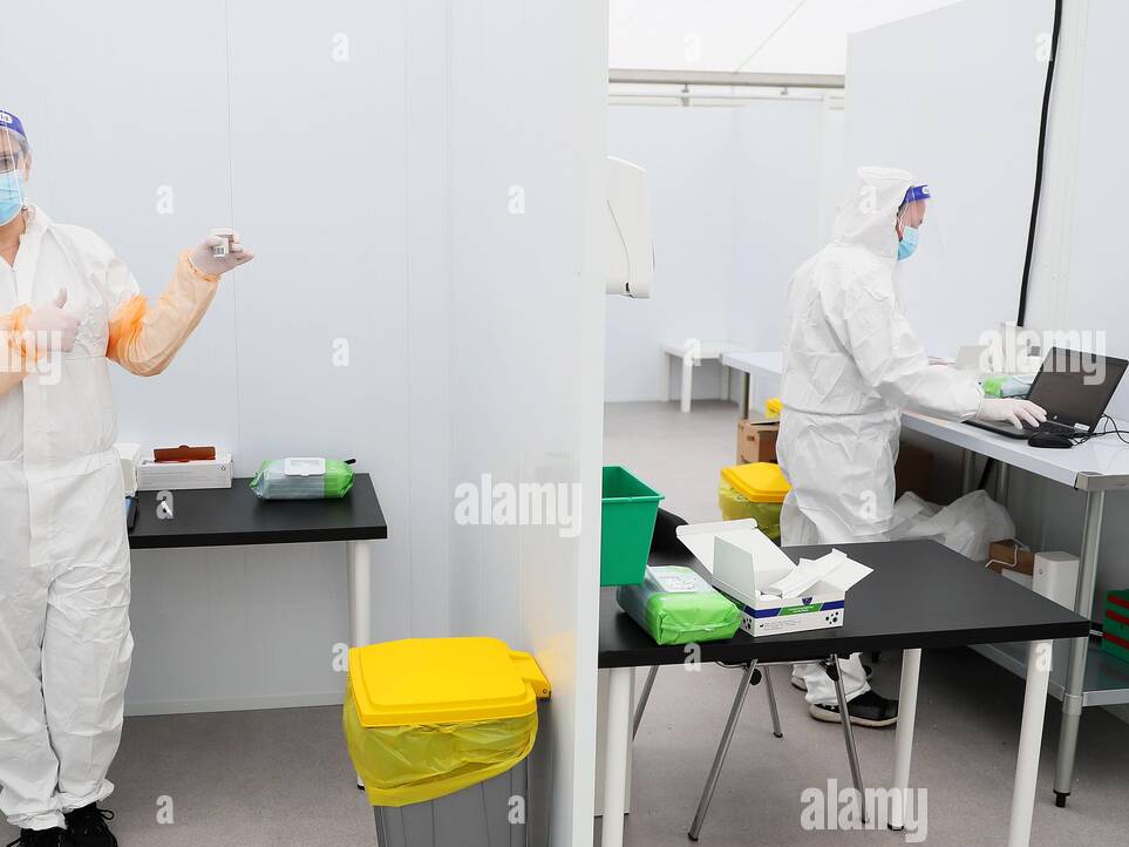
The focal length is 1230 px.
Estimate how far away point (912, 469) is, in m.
4.336
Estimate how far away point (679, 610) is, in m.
2.186
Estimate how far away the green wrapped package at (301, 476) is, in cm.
322.5
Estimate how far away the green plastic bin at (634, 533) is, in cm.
221.5
